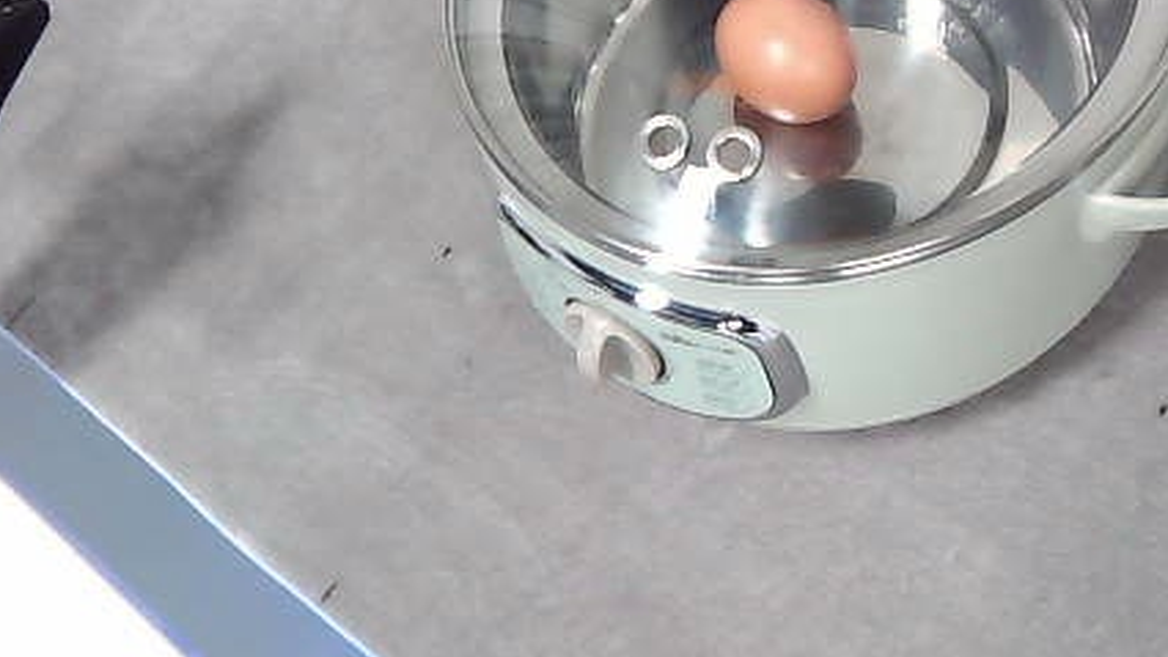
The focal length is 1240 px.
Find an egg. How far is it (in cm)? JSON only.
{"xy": [787, 56], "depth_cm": 43.8}
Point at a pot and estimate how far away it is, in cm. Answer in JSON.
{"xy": [867, 265], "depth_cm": 35.5}
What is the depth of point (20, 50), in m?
0.476
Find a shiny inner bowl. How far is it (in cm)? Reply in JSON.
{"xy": [1020, 4], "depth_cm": 46.0}
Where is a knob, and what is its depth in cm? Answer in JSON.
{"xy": [611, 347], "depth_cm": 40.8}
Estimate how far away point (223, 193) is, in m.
0.580
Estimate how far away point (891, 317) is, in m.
0.376
